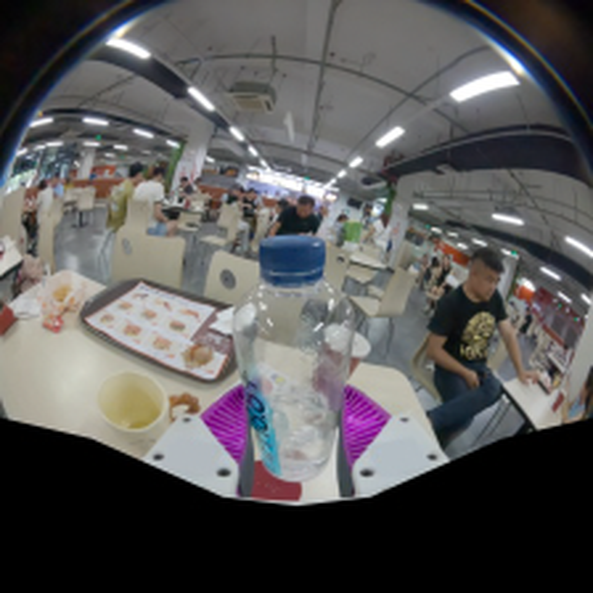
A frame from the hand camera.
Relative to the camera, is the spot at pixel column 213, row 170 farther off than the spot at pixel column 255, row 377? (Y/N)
Y.

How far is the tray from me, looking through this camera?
Approximately 0.445 m.

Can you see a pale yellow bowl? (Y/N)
Y.

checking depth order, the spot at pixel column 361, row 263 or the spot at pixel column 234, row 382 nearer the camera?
The spot at pixel column 234, row 382.

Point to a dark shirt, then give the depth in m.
column 472, row 332, 0.890 m

